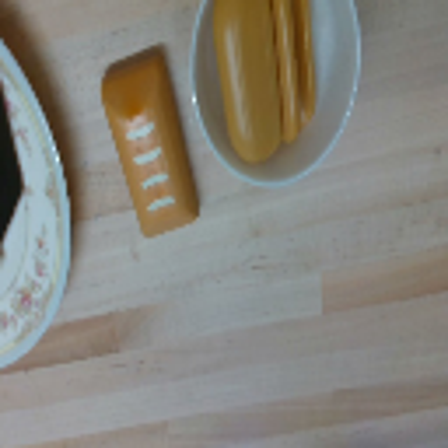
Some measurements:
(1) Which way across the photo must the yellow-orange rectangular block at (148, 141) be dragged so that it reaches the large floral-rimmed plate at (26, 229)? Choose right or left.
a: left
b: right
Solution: a
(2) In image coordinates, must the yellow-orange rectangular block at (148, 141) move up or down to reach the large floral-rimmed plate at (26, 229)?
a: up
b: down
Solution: b
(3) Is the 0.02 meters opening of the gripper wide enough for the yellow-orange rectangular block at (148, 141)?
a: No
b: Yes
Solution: a
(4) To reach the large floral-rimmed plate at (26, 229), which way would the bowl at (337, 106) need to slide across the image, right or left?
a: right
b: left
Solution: b
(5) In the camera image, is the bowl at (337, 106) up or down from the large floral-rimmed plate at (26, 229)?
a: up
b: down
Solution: a
